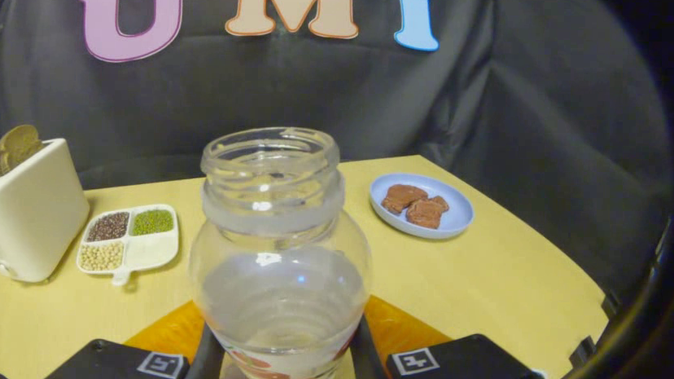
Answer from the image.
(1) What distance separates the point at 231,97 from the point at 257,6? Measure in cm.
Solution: 26.4
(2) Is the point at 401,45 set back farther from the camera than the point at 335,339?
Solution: Yes
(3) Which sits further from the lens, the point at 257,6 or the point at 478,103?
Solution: point at 478,103
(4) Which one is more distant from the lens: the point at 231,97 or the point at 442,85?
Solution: point at 442,85
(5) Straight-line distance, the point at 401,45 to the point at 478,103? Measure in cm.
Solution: 38.9
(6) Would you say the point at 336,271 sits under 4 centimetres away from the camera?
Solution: No
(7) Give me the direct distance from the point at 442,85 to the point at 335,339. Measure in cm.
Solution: 87.8
